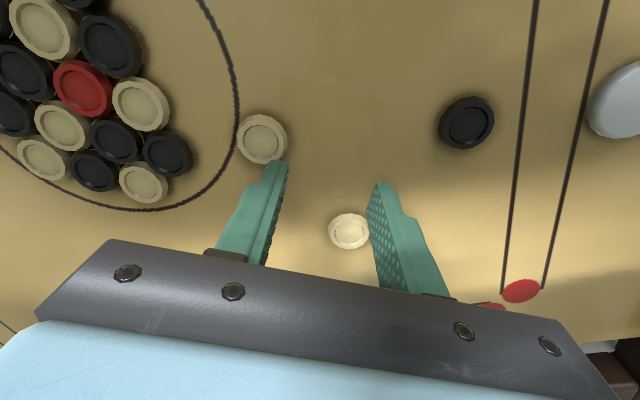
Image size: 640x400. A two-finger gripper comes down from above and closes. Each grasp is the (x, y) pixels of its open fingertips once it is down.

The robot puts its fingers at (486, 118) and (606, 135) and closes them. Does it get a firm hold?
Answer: No

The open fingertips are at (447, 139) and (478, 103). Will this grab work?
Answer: No

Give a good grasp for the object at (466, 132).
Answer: [[430, 157], [499, 80]]

